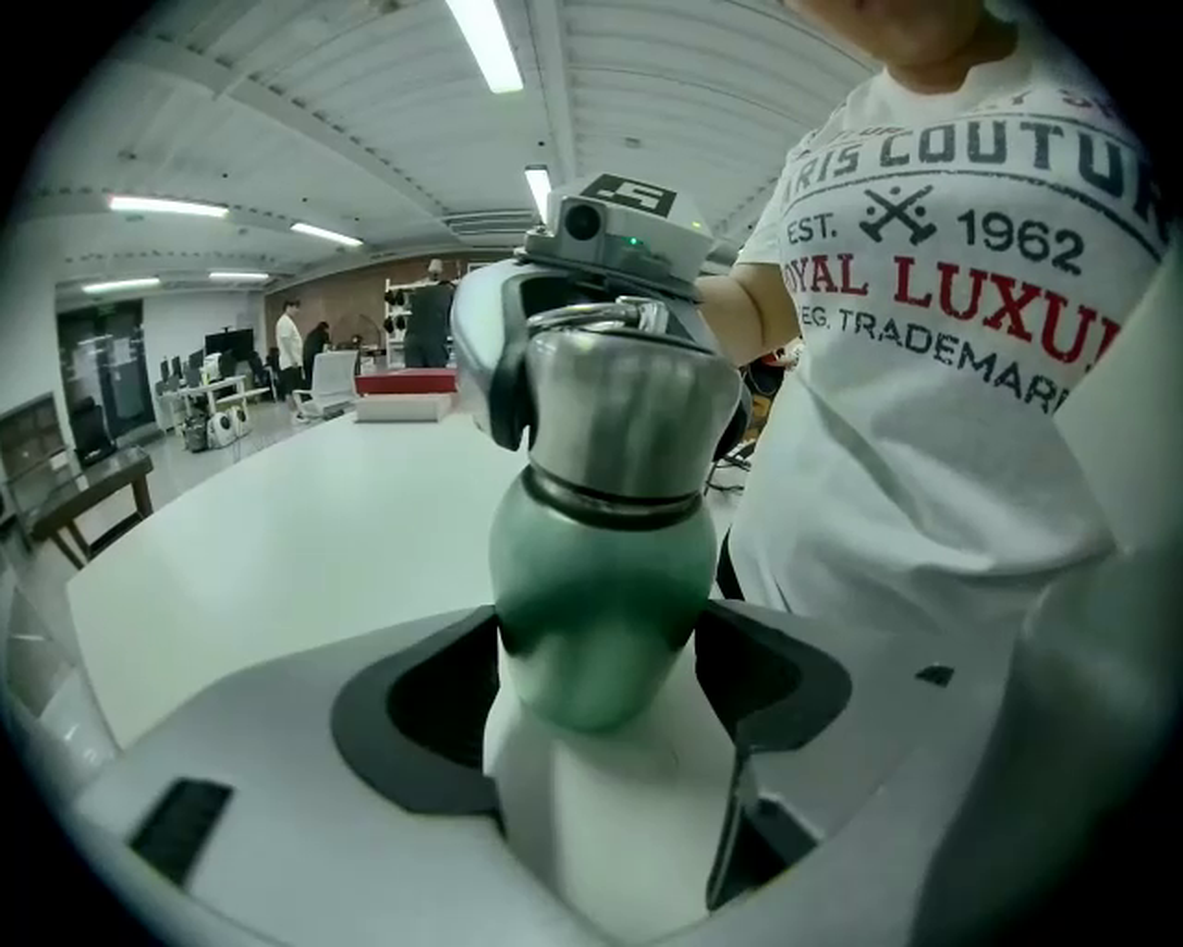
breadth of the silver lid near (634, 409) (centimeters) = 4.1
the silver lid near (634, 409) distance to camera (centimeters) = 5.0
